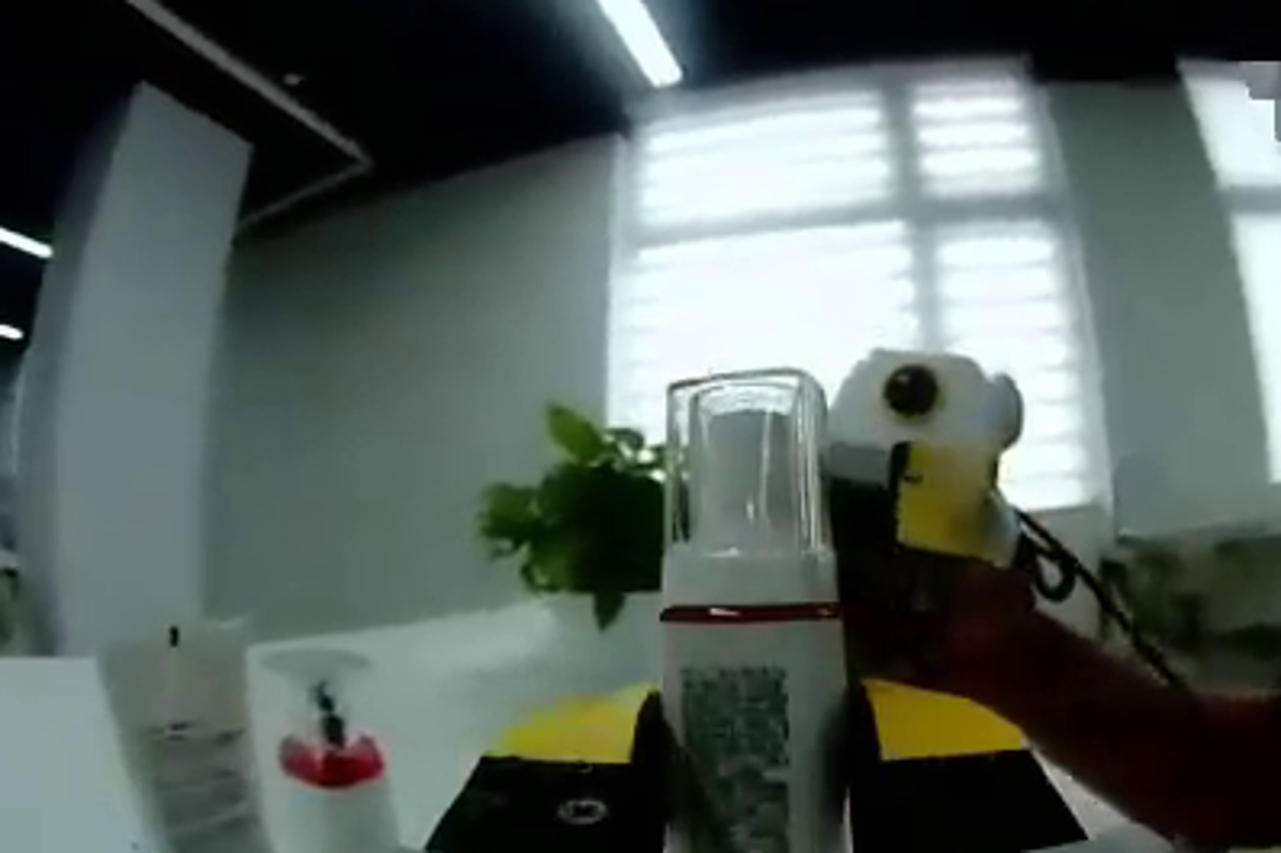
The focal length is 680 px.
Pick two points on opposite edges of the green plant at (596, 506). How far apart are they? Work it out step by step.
True span ≈ 24.7 cm
Edge pixels: (535, 587), (645, 444)
Span in the image = √((645 − 535)² + (587 − 444)²) = 180 px
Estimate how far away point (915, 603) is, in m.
0.239
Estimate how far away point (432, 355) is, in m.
2.700
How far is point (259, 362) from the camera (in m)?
2.979
